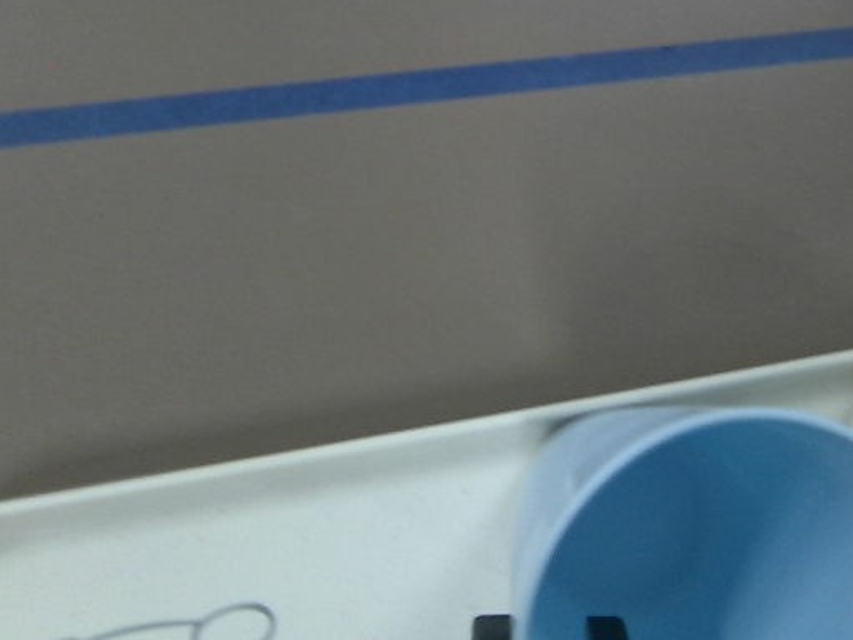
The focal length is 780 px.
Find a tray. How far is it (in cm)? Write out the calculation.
Position in the image: (370, 538)
Edges: (456, 424), (489, 612)
Size in pixels = √((489 - 456)² + (612 - 424)²) = 191 px
True size ≈ 4.9 cm
Distance = focal length × true size / size in pixels = 780 × 4.9 / 191 = 20.0 cm
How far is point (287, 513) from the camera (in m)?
0.198
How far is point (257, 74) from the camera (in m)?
0.219
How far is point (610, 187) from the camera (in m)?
0.227
